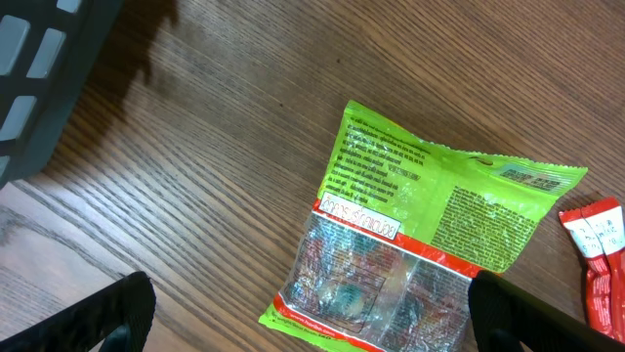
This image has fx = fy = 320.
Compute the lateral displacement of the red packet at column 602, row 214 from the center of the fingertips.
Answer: right 7.4 in
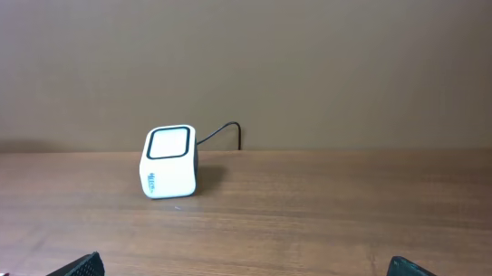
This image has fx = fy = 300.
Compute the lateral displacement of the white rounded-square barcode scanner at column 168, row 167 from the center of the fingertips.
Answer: left 5.0 in
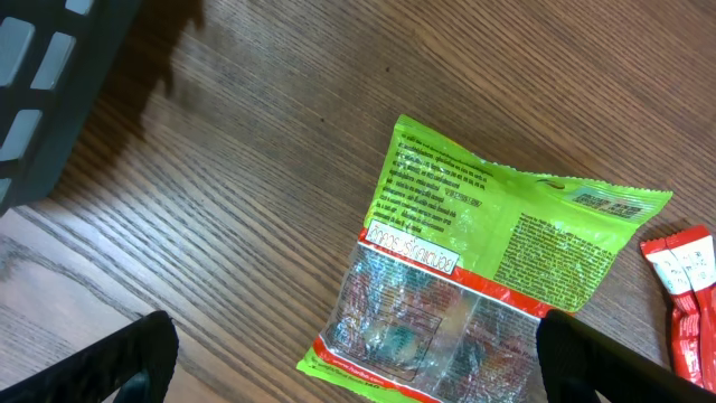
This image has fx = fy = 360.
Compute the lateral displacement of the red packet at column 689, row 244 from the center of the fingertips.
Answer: right 7.4 in
